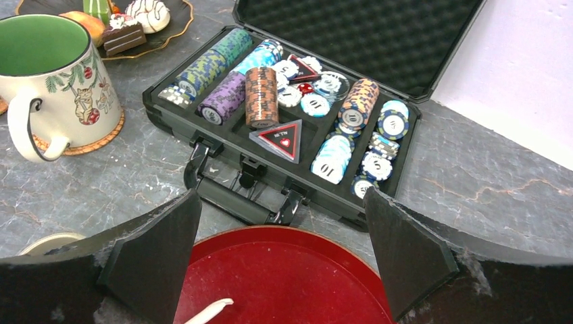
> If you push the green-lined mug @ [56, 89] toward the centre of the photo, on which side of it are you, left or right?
left
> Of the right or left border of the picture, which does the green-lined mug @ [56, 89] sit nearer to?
left
